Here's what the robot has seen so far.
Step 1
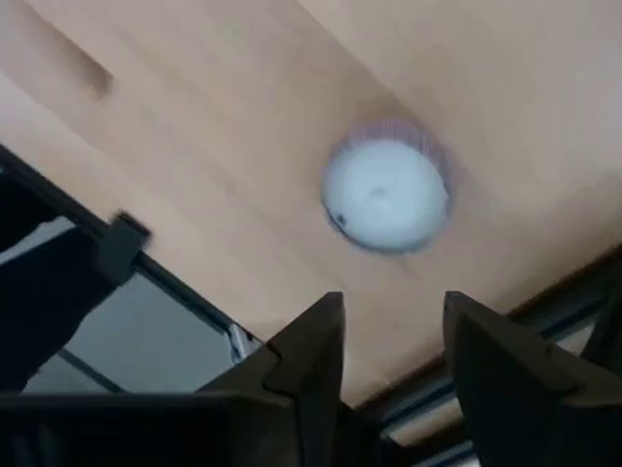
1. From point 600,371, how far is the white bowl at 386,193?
13.4 centimetres
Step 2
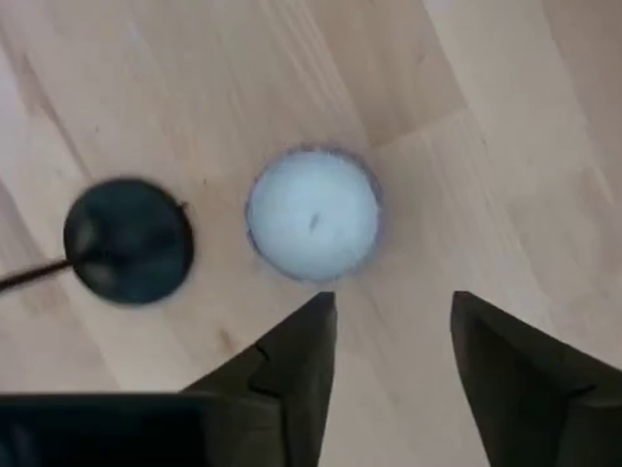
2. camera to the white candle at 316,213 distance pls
18.1 centimetres
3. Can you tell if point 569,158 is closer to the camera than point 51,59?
yes
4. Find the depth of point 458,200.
19.8 centimetres
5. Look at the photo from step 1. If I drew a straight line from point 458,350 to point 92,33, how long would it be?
23.3 centimetres
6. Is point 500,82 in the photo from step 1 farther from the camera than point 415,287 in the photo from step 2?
no
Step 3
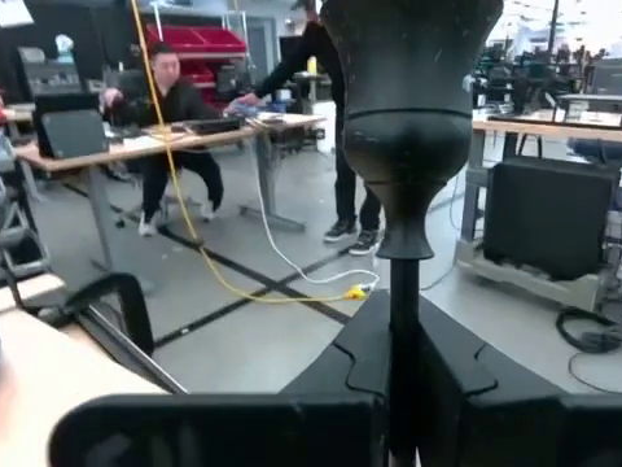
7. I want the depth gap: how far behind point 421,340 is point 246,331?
195.1 centimetres
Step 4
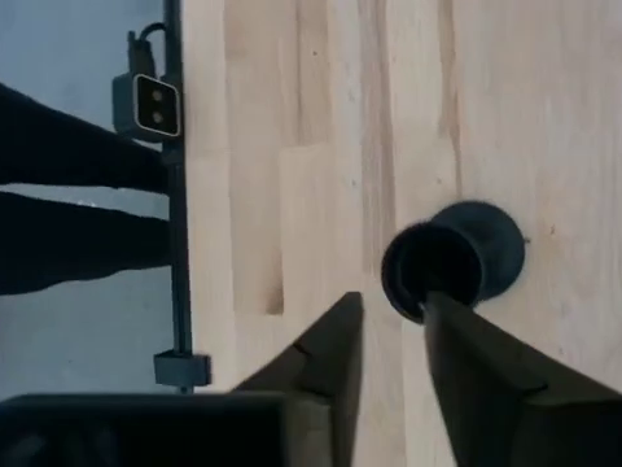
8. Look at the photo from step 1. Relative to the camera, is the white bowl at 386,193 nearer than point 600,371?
no
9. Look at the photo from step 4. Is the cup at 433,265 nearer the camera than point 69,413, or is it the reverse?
point 69,413
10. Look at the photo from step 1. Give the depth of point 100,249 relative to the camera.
29.3 centimetres
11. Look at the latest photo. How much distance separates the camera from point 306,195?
33.1 centimetres
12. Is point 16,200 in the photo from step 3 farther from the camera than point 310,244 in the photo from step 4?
yes
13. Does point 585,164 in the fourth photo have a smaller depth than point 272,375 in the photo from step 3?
yes
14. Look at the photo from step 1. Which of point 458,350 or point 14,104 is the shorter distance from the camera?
point 458,350
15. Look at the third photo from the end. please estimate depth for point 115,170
22.9 centimetres
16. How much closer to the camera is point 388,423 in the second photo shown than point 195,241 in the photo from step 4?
15.2 centimetres
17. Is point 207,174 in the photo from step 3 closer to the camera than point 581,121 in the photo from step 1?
no
